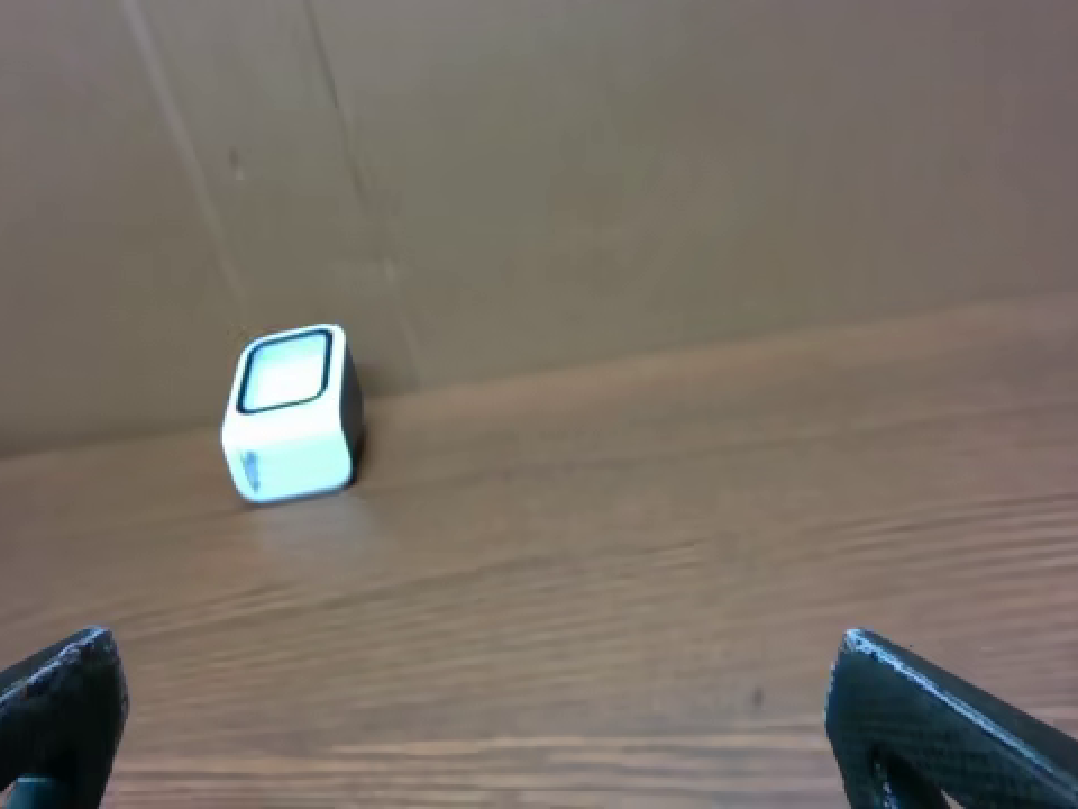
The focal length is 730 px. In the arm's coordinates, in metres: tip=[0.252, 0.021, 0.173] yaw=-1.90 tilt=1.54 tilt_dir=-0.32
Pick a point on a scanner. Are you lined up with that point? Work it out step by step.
Scanner: pixel (293, 414)
Where the gripper would land if lowered vertically: below the image
Error right in the image: about -0.164 m
Error up in the image: about 0.387 m
Image right, in the arm's axes = (cos(yaw), sin(yaw)) = (cos(-1.90), sin(-1.90)) = (-0.323, -0.946)
Image up, in the arm's axes = (-sin(yaw), cos(yaw)) = (0.946, -0.323)
Move = error right * image right + error up * image up = -0.164 * (-0.323, -0.946) + 0.387 * (0.946, -0.323) = (0.419, 0.030) m
Goal = tip + move = (0.252, 0.021) + (0.419, 0.030) = (0.671, 0.051) m
Distance to move = sqrt(0.419^2 + 0.030^2) = 0.420 m
Lined up (within 0.02 m)? 0.420 >= 0.02, so no
